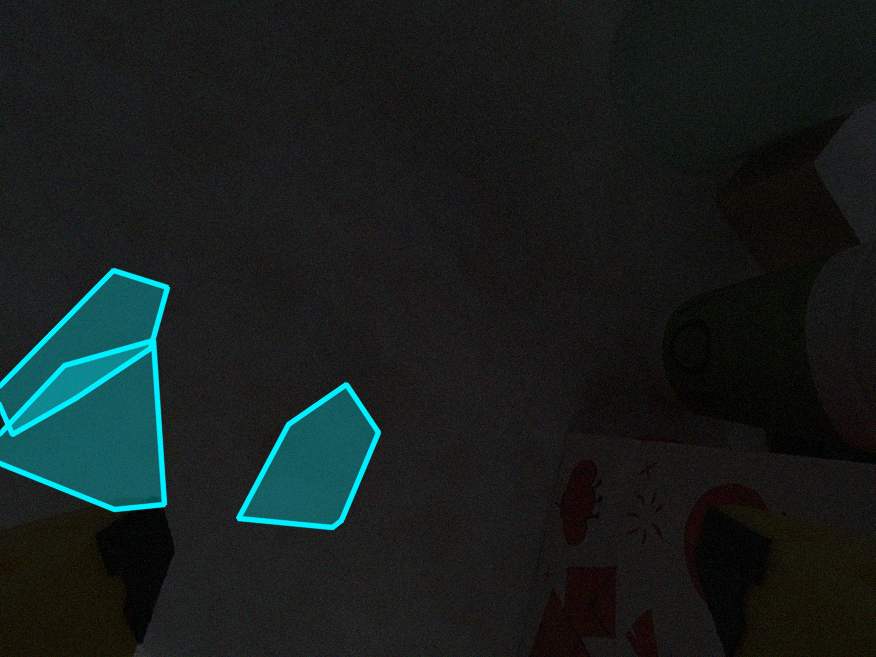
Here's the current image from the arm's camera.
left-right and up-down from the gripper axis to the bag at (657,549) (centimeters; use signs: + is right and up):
(8, -8)
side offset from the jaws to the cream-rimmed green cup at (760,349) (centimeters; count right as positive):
13
